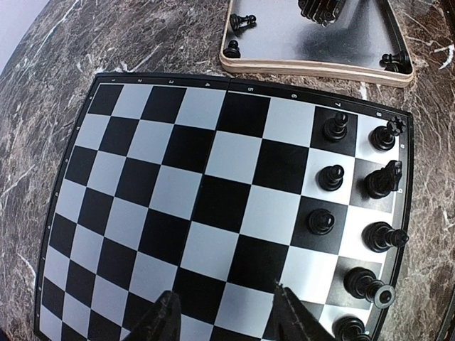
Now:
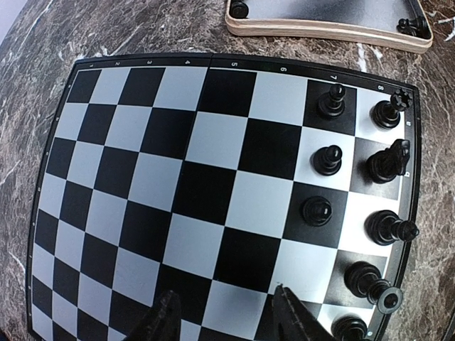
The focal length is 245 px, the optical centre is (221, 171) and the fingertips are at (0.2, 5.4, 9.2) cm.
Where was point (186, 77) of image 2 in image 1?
[206, 98]
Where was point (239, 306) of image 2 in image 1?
[250, 307]
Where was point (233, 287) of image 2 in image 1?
[245, 289]
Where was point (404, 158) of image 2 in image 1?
[397, 177]
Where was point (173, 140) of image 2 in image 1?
[194, 155]
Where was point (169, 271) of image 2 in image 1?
[186, 274]
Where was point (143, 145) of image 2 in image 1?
[164, 158]
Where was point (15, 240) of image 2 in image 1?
[26, 242]
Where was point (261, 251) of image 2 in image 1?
[271, 257]
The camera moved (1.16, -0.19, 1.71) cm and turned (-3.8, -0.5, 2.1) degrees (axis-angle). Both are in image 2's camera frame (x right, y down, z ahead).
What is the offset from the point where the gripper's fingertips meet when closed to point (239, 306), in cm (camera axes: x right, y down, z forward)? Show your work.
Same point in image 1: (250, 307)
Lens distortion: significant, but it mostly cancels in the depth
Corrected for the turn = (250, 307) rotated by (3.8, 0.5, -2.1) degrees = (256, 285)
Disparity in y = 285 - 306 = -21 px
Pixels from centre = 285 - 171 = 114 px
Depth = (focal length × move down - pixels from centre × move ahead) / disparity = (245 × (-0.19) - 114 × 1.71) / (-21) = (-46.55 - 194.94) / (-21) = -241.49 / (-21) = 11.5 cm
Right of the camera ≈ 0.9 cm
Down from the camera ≈ 7.1 cm
From the fingertips = (right, down, depth) - fingertips = (0.9, 7.1, 11.5) - (0.2, 5.4, 9.2) = (0.7, 1.7, 2.3) cm
Would the fingertips close on that exact spot? no
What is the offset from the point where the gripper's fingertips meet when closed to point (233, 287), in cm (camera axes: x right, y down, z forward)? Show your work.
Same point in image 1: (245, 289)
Lens distortion: significant, but it mostly cancels in the depth
Corrected for the turn = (245, 289) rotated by (3.8, 0.5, -2.1) degrees = (250, 269)
Disparity in y = 269 - 287 = -18 px
Pixels from centre = 269 - 171 = 98 px
Depth = (focal length × move down - pixels from centre × move ahead) / disparity = (245 × (-0.19) - 98 × 1.71) / (-18) = (-46.55 - 167.58) / (-18) = -214.13 / (-18) = 11.9 cm
Right of the camera ≈ 0.6 cm
Down from the camera ≈ 6.1 cm
From the fingertips = (right, down, depth) - fingertips = (0.6, 6.1, 11.9) - (0.2, 5.4, 9.2) = (0.4, 0.7, 2.7) cm
Would the fingertips close on that exact spot? no
